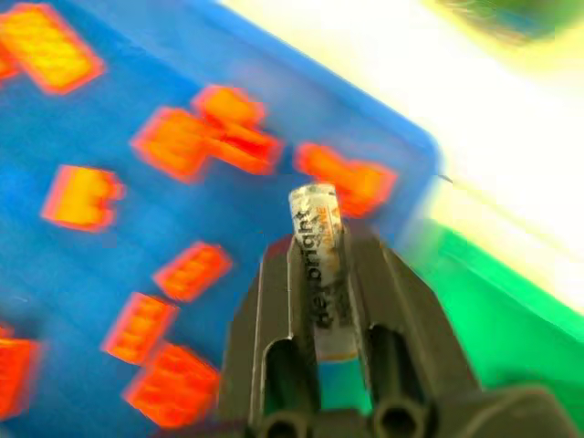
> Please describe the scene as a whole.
A dark gripper at the bottom of the view holds a slim, pale item with dark lettering along its side. Behind it, out of focus, orange-red toy bricks lie scattered in what appears to be a blue tray. A bright, pale surface and a vivid green area are visible to the right.
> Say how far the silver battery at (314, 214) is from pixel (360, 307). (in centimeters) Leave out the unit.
3.5
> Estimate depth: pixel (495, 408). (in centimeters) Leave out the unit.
4.5
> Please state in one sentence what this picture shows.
A dark gripper holds a slim, pale, printed item above a blue surface on which orange-red toy bricks are scattered.
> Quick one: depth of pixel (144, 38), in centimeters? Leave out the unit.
22.3
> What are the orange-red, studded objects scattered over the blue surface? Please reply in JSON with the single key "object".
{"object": "toy building bricks"}
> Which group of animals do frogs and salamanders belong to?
Frogs and salamanders are amphibians.
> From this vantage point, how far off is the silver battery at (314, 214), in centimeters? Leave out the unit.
9.5
